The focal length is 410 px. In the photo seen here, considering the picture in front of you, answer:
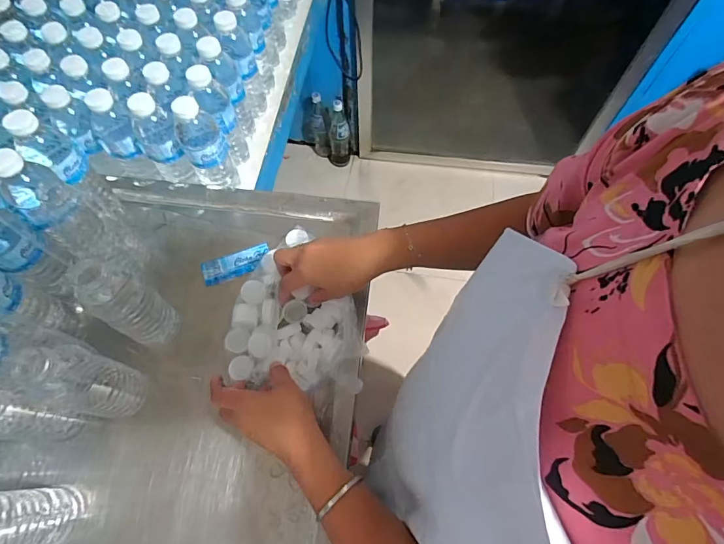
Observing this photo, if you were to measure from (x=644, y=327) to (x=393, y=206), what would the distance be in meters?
1.512

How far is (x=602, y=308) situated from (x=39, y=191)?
571mm

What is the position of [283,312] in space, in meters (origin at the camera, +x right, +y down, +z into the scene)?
(-0.102, 0.052, 0.531)

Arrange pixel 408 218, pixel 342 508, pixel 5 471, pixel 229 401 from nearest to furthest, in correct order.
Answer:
1. pixel 342 508
2. pixel 229 401
3. pixel 5 471
4. pixel 408 218

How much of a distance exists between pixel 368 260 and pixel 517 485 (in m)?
0.276

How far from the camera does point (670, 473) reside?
0.165 metres

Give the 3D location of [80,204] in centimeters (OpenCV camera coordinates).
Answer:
(-36.1, -8.6, 52.6)

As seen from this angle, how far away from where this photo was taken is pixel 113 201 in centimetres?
60.9

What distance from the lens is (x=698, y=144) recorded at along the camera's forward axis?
0.223 metres

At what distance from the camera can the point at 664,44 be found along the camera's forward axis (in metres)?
1.158

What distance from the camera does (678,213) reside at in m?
0.214

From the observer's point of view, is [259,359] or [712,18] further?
[712,18]

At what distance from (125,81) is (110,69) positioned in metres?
0.023

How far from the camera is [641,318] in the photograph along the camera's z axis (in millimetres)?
201

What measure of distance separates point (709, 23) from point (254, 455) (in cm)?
150.5

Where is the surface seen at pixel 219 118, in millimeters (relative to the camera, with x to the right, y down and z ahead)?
(-202, -219, 581)

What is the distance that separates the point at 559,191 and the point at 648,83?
1.243m

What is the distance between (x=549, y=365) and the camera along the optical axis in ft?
0.767

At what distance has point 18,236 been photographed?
0.464m

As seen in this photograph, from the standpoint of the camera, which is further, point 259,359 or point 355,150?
point 355,150

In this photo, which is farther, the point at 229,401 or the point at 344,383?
the point at 344,383

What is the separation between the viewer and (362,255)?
455 mm

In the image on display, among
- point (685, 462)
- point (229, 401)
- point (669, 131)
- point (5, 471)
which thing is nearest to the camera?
point (685, 462)
